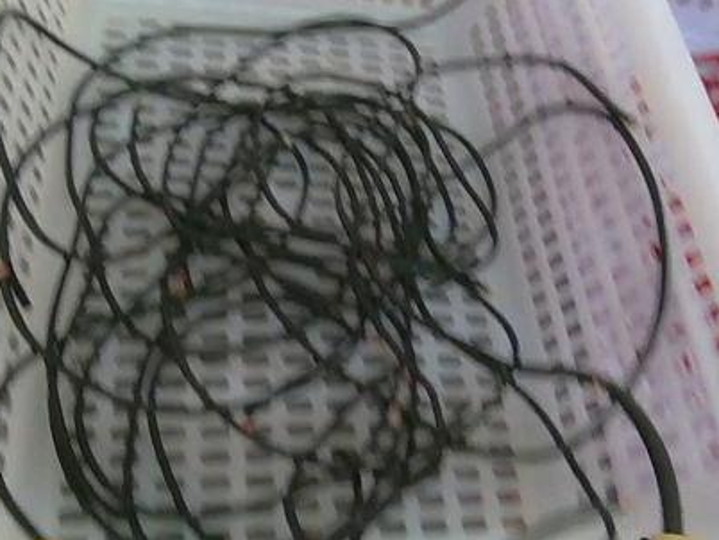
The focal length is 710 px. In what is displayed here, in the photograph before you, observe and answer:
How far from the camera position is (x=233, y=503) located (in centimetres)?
24.0

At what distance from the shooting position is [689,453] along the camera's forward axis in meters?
0.22

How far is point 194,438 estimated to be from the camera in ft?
0.81

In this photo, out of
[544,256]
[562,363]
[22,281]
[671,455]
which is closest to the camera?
[671,455]

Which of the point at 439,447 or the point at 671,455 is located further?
the point at 439,447

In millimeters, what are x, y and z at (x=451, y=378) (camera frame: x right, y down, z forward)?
(36, 43, 277)

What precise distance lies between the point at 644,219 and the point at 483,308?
75mm

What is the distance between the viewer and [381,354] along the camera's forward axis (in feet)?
0.90

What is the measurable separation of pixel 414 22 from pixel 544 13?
0.08 metres

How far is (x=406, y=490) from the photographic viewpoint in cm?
25.4

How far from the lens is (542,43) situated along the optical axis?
1.049 feet

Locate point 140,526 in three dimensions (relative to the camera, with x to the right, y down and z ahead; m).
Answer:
(-0.074, 0.086, 0.229)

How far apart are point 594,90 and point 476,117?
0.260 feet

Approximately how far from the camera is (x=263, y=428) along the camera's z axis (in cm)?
25.2

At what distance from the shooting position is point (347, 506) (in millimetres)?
246

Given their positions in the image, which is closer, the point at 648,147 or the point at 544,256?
the point at 648,147

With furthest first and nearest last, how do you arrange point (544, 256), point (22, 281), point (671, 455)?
point (544, 256)
point (22, 281)
point (671, 455)

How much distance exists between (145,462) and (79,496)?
2.4 centimetres

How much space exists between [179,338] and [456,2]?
233 millimetres

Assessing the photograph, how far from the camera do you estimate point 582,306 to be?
274 mm

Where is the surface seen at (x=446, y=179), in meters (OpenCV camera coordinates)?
(0.040, -0.042, 0.332)

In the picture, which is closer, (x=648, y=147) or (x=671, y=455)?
(x=671, y=455)

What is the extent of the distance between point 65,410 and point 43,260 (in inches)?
2.25
